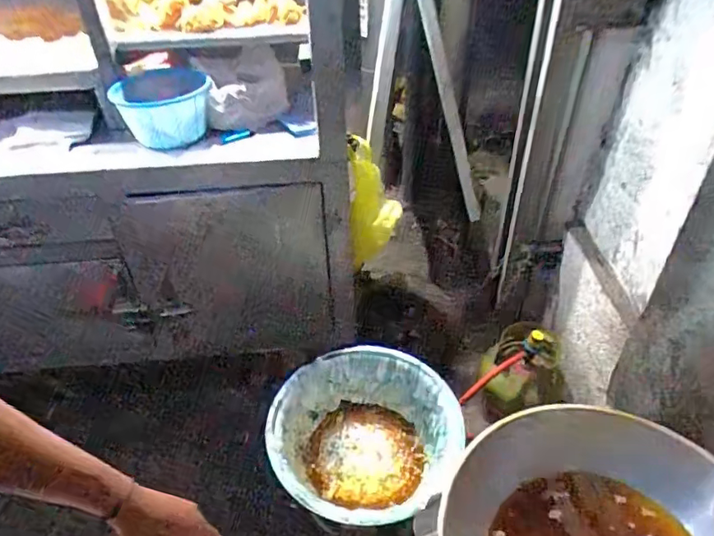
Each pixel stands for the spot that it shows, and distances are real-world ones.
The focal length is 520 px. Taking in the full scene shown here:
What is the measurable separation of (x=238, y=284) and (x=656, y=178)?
1.02m

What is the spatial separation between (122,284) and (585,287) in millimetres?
1306

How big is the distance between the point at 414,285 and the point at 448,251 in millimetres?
696

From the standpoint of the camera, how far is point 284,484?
99.3cm

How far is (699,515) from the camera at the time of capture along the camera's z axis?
2.730 ft

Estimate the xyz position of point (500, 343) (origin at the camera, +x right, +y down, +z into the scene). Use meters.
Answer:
(0.441, 0.231, 1.594)

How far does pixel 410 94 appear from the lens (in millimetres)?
2281

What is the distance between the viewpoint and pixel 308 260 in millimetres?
1267

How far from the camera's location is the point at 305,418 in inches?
47.61

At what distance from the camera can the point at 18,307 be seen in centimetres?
124.2

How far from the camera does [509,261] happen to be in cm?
178.5

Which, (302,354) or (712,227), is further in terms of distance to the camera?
(302,354)

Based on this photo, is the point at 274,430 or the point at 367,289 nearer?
the point at 274,430

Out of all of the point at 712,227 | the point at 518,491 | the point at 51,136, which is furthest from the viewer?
the point at 51,136

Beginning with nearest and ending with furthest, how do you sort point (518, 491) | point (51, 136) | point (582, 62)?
1. point (518, 491)
2. point (51, 136)
3. point (582, 62)

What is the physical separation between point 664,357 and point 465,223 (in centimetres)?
115.4

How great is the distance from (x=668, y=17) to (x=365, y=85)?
136.1 centimetres

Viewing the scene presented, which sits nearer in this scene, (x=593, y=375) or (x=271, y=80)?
(x=271, y=80)

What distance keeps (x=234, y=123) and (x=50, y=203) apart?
46.3 cm

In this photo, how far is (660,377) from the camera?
1188 millimetres

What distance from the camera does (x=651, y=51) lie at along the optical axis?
1.20 m

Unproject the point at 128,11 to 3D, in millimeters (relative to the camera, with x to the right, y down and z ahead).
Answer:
(-630, -709, 1431)

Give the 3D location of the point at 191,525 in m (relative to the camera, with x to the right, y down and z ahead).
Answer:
(-0.188, 0.292, 0.588)
